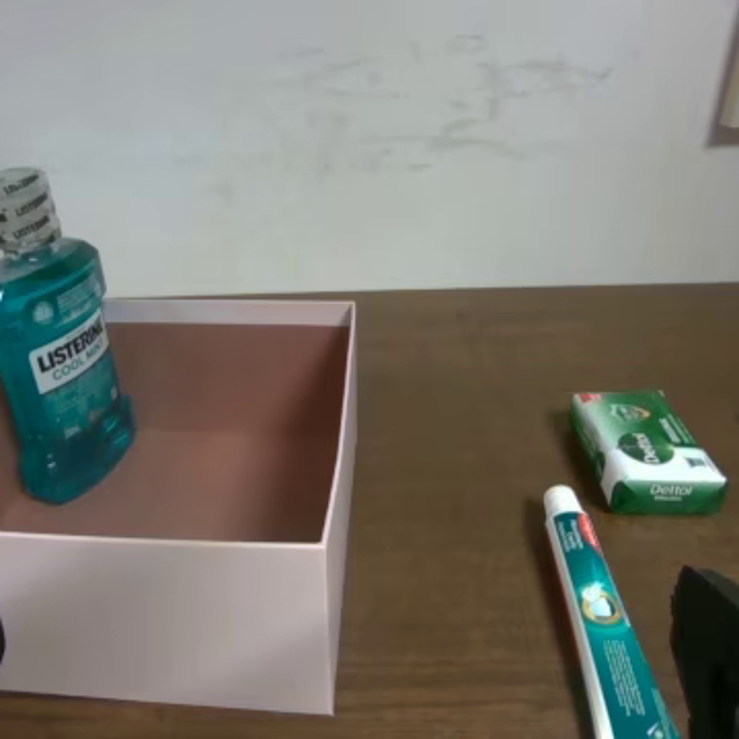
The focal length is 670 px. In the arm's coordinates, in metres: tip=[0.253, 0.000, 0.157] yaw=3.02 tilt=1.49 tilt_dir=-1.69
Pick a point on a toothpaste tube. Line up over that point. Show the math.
Toothpaste tube: at (627, 707)
Going straight down, the gripper lands: below the image
Gap right in the image ≈ 0.109 m
Gap up in the image ≈ 0.086 m
Image right, in the arm's axes = (cos(yaw), sin(yaw)) = (cos(3.02), sin(3.02)) = (-0.993, 0.121)
Image up, in the arm's axes = (-sin(yaw), cos(yaw)) = (-0.121, -0.993)
Move = gap right × image right + gap up × image up = 0.109 × (-0.993, 0.121) + 0.086 × (-0.121, -0.993) = (-0.119, -0.072) m
New position = tip + move = (0.253, 0.000) + (-0.119, -0.072) = (0.134, -0.072) m
Length of the move = √((-0.119)² + (-0.072)²) = 0.139 m
Lined up to begin with (within 0.02 m)? 0.139 ≥ 0.02, so no
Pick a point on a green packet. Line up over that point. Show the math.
Green packet: at (664, 481)
Going straight down, the gripper lands: below the image
Gap right in the image ≈ 0.172 m
Gap up in the image ≈ 0.202 m
Image right, in the arm's axes = (cos(yaw), sin(yaw)) = (cos(3.02), sin(3.02)) = (-0.993, 0.121)
Image up, in the arm's axes = (-sin(yaw), cos(yaw)) = (-0.121, -0.993)
Move = gap right × image right + gap up × image up = 0.172 × (-0.993, 0.121) + 0.202 × (-0.121, -0.993) = (-0.195, -0.180) m
New position = tip + move = (0.253, 0.000) + (-0.195, -0.180) = (0.058, -0.180) m
Length of the move = √((-0.195)² + (-0.180)²) = 0.265 m
Lined up to begin with (within 0.02 m)? 0.265 ≥ 0.02, so no
